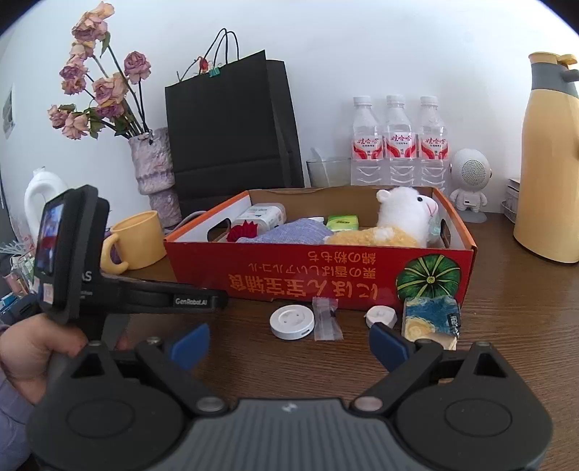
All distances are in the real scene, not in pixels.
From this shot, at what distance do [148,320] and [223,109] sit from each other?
1.267 feet

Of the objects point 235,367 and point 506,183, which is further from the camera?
point 506,183

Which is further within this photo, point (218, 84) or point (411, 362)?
point (218, 84)

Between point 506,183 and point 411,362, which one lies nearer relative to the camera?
point 411,362

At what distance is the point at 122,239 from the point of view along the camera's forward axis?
0.387m

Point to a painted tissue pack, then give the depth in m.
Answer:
[432,319], 0.192 m

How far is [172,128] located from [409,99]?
48.4 cm

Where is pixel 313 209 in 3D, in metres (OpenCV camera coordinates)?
(0.038, -0.090, 0.456)

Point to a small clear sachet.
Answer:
(326, 319)

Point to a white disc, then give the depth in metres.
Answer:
[292, 321], 0.241 metres

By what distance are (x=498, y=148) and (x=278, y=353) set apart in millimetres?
556

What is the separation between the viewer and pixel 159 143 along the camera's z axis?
0.520m

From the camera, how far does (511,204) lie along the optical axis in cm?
39.4

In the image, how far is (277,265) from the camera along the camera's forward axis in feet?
0.840

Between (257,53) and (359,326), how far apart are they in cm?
45.2

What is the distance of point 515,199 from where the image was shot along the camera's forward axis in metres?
0.374

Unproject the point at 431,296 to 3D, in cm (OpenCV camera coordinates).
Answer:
(12.7, 3.2, 21.8)

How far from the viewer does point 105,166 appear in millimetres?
728

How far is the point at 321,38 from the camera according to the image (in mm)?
402

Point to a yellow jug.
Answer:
[550,163]

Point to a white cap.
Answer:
(380, 315)

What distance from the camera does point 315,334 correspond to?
0.231 m
